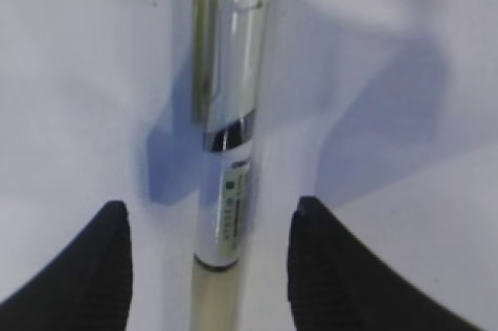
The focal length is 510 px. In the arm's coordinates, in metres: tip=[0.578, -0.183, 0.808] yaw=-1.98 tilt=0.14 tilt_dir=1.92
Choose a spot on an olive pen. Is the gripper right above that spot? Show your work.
Olive pen: at (230, 147)
Spot straight below the gripper: (207, 208)
Offset right in the picture ~ 0.005 m
Offset up in the picture ~ 0.016 m
Picture right, in the arm's axes = (cos(yaw), sin(yaw)) = (cos(-1.98), sin(-1.98)) = (-0.398, -0.917)
Picture up, in the arm's axes = (-sin(yaw), cos(yaw)) = (0.917, -0.398)
Move = offset right * picture right + offset up * picture up = 0.005 * (-0.398, -0.917) + 0.016 * (0.917, -0.398) = (0.013, -0.011) m
Target = tip + move = (0.578, -0.183) + (0.013, -0.011) = (0.591, -0.194) m
Distance to move = sqrt(0.013**2 + (-0.011)**2) = 0.017 m
Lined up (within 0.02 m)? 0.017 < 0.02, so yes
